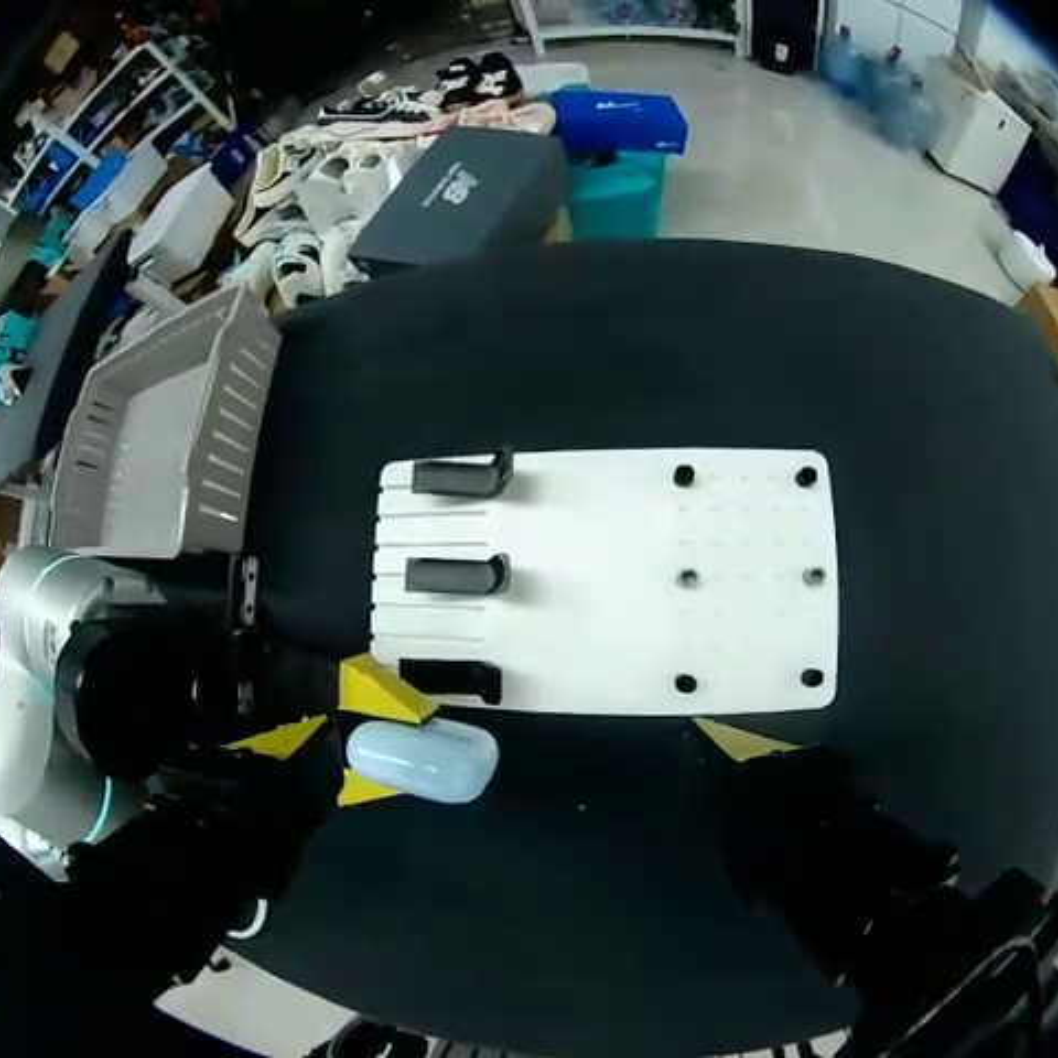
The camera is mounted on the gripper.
Could a parallel gripper set to 40cm close around the board at (611, 578)?
Answer: Yep
Find the distance between the case at (419, 761) and the camera. Measure in centimeters. Digits only.
Answer: 14.6
Can you tell how far the board at (611, 578) is from the camera? Measure in centimeters. Digits only.
Answer: 26.7
